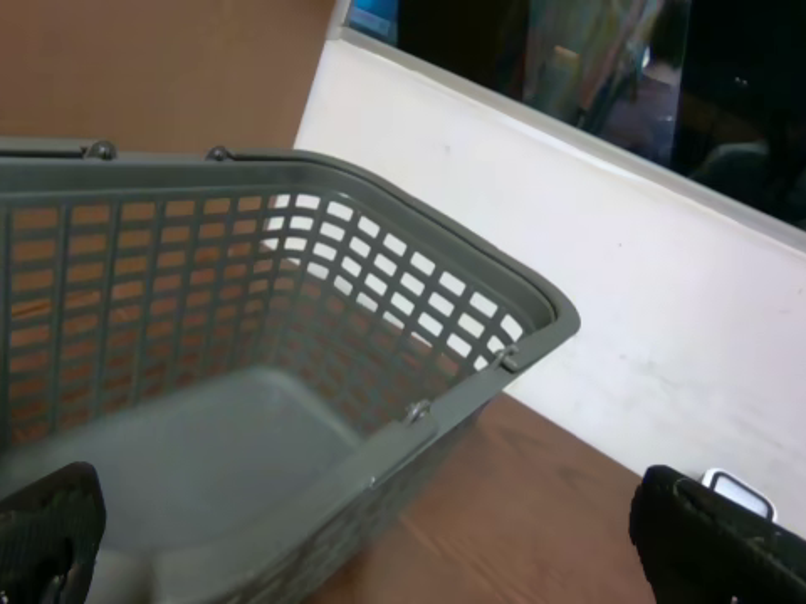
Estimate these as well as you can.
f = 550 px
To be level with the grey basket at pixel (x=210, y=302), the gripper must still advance 0.369 metres.
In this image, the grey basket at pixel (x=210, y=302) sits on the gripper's left.
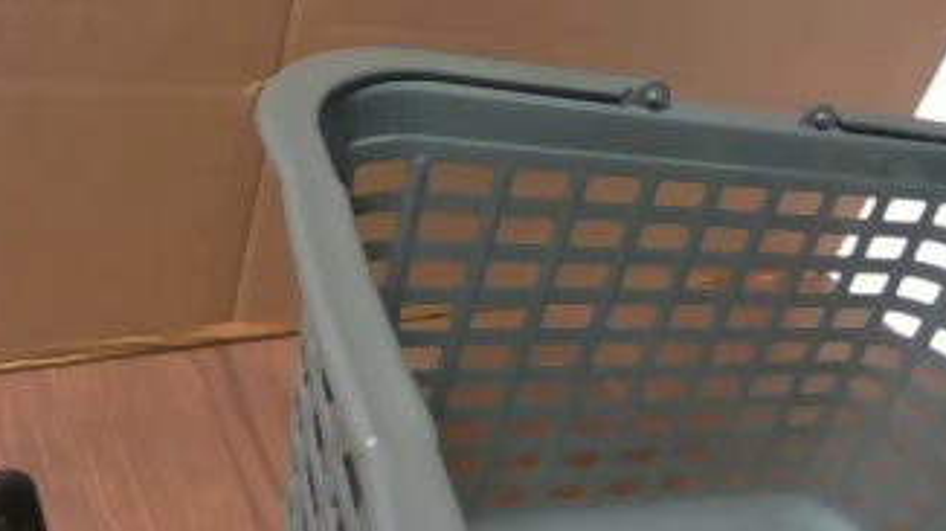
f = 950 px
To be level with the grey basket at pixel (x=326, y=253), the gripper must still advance 0.131 metres.
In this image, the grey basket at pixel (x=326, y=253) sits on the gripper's left.
